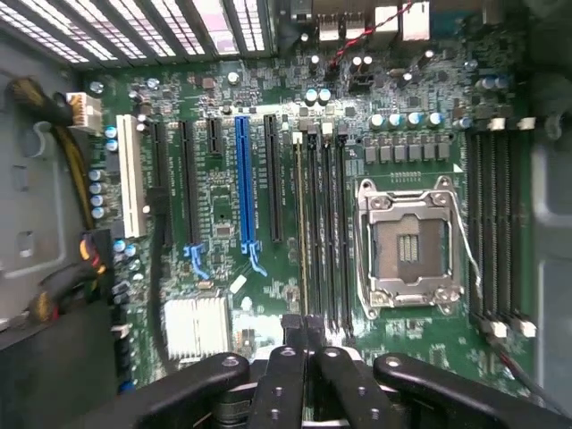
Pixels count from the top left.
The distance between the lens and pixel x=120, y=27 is 7.8 inches.
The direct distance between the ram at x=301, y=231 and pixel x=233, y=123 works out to 3.7 inches.
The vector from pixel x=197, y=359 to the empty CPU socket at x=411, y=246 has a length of 7.0 inches.
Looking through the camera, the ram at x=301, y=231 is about 10.1 inches away.
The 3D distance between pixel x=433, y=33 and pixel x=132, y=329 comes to 12.2 inches.
